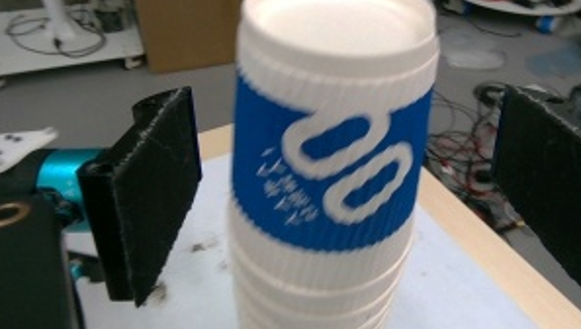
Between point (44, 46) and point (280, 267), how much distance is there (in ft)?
7.422

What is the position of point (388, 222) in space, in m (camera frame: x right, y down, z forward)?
(0.032, 0.019, 0.139)

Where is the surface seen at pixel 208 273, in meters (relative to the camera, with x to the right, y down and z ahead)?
(-0.090, 0.120, 0.488)

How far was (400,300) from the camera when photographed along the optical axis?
0.465m

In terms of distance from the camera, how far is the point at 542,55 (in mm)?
2241

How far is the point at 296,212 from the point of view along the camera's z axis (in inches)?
5.19

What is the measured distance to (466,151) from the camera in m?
1.638

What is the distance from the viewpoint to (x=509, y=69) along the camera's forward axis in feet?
6.926

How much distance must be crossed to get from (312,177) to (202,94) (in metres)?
1.849

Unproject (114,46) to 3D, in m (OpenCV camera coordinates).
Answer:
(-0.812, -0.550, 1.977)

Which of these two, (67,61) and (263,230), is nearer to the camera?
(263,230)

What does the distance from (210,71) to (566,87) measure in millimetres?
1749

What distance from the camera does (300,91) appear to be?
10.8 cm

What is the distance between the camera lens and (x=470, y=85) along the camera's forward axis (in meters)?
2.009

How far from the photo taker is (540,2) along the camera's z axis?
240.0 centimetres

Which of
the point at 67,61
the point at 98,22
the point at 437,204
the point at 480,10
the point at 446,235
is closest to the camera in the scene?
the point at 446,235

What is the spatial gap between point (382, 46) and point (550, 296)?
498 millimetres

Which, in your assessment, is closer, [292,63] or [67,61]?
[292,63]

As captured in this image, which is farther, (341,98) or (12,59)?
(12,59)

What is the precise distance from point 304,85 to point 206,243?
1.437 feet

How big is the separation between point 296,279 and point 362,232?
30mm

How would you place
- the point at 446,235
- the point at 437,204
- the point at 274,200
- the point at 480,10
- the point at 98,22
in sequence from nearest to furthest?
the point at 274,200 → the point at 446,235 → the point at 437,204 → the point at 98,22 → the point at 480,10

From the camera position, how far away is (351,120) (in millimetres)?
110
